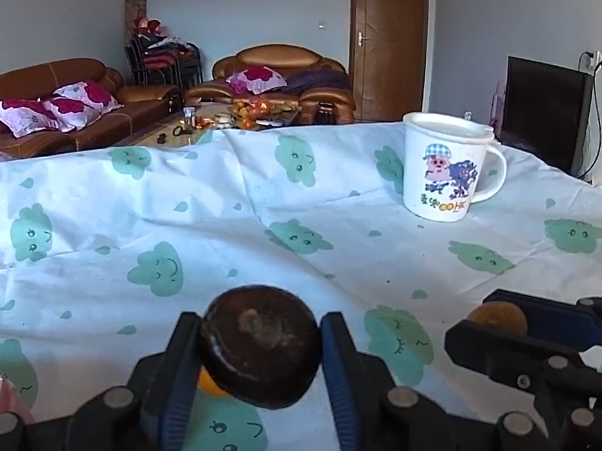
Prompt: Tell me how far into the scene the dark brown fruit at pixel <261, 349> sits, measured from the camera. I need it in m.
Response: 0.104 meters

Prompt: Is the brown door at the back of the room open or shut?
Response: Shut

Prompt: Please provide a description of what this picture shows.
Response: A robotic gripper holds a dark brown, rounded object above a white cloth with green cloud designs, with a white mug nearby and a living room with brown leather seating in the background.

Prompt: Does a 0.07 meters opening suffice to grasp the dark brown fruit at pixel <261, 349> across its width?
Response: yes

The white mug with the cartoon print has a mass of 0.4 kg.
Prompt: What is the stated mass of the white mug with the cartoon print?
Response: The stated mass of the white mug is 0.4 kg.

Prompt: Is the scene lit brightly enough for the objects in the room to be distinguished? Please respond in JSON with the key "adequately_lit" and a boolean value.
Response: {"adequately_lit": true}

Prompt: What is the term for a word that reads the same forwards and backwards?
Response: A palindrome

